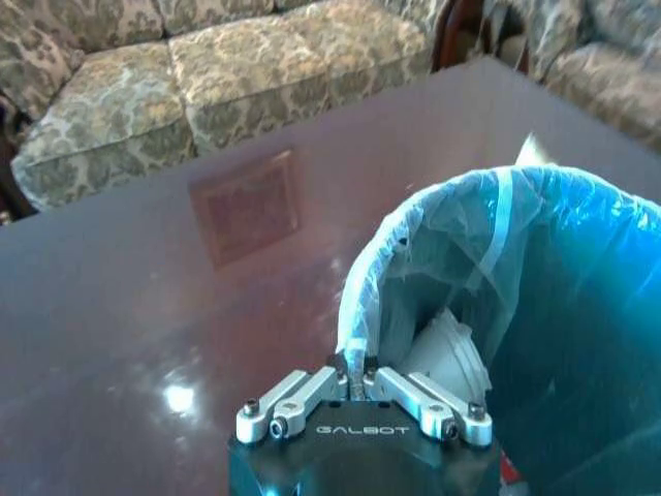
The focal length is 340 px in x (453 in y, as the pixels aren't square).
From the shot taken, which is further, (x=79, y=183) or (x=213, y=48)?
(x=213, y=48)

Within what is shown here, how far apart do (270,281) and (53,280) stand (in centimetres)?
43.1

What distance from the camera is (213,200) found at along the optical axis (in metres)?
0.792

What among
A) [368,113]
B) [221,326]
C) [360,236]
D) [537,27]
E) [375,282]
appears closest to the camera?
[375,282]

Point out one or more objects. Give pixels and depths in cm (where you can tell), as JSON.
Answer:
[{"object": "white paper cup", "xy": [444, 357]}, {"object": "translucent plastic bag", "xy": [435, 249], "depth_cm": 30.2}, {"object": "bin", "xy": [578, 342], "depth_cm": 29.6}]

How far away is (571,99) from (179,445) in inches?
61.48

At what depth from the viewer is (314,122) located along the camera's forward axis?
97.7cm

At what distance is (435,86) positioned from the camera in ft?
3.615

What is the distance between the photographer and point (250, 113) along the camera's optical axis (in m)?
1.241

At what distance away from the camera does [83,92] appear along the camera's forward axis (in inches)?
46.51

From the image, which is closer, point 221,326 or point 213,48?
point 221,326

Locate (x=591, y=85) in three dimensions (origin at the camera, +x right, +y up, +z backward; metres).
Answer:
(0.968, 0.463, -1.249)

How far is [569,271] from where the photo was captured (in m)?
0.287

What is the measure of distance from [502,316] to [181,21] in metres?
1.667

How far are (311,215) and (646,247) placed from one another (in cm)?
58.2

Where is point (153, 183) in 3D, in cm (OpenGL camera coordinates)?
(-44.7, 12.4, -83.4)

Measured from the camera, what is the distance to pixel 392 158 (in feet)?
2.859

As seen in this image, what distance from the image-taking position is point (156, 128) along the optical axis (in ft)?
3.735
